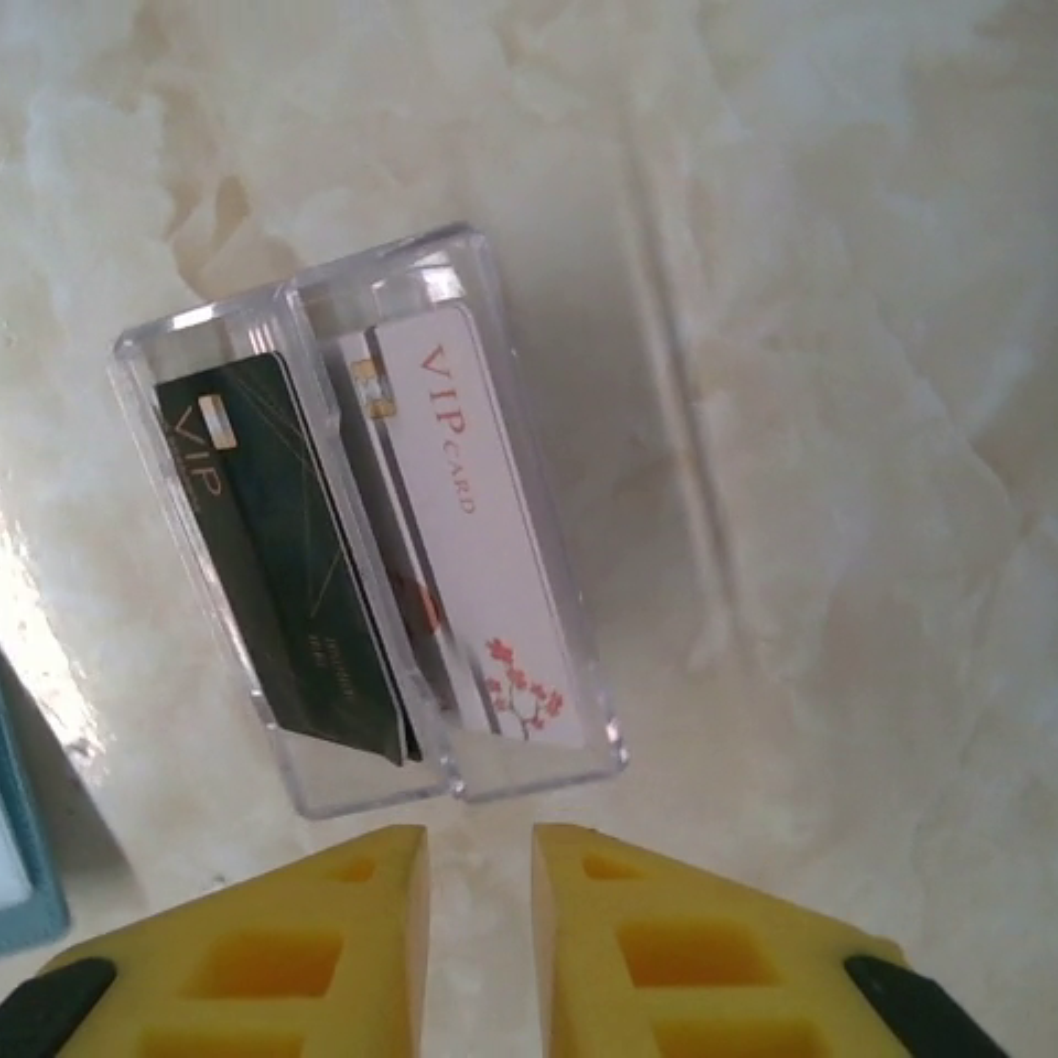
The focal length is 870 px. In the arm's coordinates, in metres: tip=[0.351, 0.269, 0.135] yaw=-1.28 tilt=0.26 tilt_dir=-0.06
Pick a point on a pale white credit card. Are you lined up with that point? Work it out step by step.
Pale white credit card: pixel (468, 552)
Where the gripper would land: (441, 632)
Offset right in the image ~ 0.005 m
Offset up in the image ~ 0.017 m
Image right, in the arm's axes = (cos(yaw), sin(yaw)) = (cos(-1.28), sin(-1.28)) = (0.287, -0.958)
Image up, in the arm's axes = (-sin(yaw), cos(yaw)) = (0.958, 0.287)
Move = offset right * image right + offset up * image up = 0.005 * (0.287, -0.958) + 0.017 * (0.958, 0.287) = (0.018, 0.000) m
New position = tip + move = (0.351, 0.269) + (0.018, 0.000) = (0.369, 0.269) m
Length of the move = sqrt(0.018**2 + 0.000**2) = 0.018 m
Lined up (within 0.02 m)? 0.018 < 0.02, so yes
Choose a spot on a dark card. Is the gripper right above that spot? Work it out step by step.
Dark card: pixel (234, 424)
Where the gripper would land: (441, 632)
Offset right in the image ~ -0.039 m
Offset up in the image ~ 0.041 m
Image right, in the arm's axes = (cos(yaw), sin(yaw)) = (cos(-1.28), sin(-1.28)) = (0.287, -0.958)
Image up, in the arm's axes = (-sin(yaw), cos(yaw)) = (0.958, 0.287)
Move = offset right * image right + offset up * image up = -0.039 * (0.287, -0.958) + 0.041 * (0.958, 0.287) = (0.028, 0.049) m
New position = tip + move = (0.351, 0.269) + (0.028, 0.049) = (0.379, 0.318) m
Length of the move = sqrt(0.028**2 + 0.049**2) = 0.056 m
Lined up (within 0.02 m)? 0.056 >= 0.02, so no
